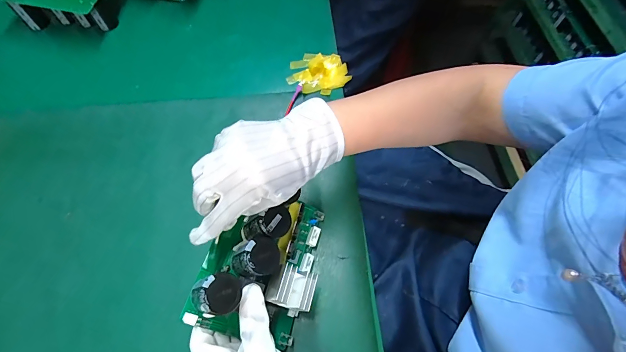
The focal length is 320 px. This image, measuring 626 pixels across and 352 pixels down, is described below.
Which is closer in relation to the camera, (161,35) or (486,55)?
(161,35)

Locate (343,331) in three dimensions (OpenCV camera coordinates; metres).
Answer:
(0.032, 0.165, 0.335)

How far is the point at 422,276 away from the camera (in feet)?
1.446

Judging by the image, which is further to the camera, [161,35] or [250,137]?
[161,35]

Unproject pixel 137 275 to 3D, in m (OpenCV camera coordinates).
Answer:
(-0.200, 0.114, 0.361)

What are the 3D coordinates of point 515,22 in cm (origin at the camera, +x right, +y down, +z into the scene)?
(68.2, -51.7, 106.5)

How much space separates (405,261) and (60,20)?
2.202 feet

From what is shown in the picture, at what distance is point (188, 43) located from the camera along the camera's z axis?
1.779 feet

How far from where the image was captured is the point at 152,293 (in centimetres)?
35.6

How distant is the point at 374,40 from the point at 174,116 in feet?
2.184

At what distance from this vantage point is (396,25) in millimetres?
902

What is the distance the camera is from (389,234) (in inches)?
19.96

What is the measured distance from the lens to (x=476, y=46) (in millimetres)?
1212

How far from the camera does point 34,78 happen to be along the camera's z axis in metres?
0.528

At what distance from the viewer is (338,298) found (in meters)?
0.352

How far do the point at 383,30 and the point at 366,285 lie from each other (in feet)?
2.510

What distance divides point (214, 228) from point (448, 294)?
12.12 inches

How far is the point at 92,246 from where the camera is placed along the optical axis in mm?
366

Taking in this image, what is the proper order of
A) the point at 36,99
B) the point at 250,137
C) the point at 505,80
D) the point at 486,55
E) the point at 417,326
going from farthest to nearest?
the point at 486,55, the point at 36,99, the point at 417,326, the point at 505,80, the point at 250,137

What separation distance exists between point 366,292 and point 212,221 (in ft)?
0.625

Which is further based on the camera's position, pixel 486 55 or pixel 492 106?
pixel 486 55

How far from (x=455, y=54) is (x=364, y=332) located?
116.9 centimetres

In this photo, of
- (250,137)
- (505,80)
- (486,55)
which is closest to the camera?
(250,137)
